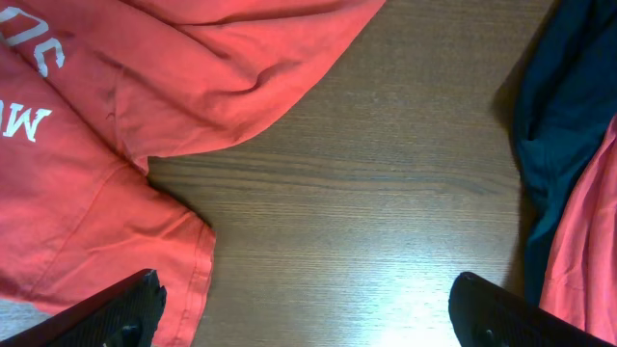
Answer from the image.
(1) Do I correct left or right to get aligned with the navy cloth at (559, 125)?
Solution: Right.
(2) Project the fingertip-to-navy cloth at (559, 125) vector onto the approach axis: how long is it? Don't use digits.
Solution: Twenty-one centimetres.
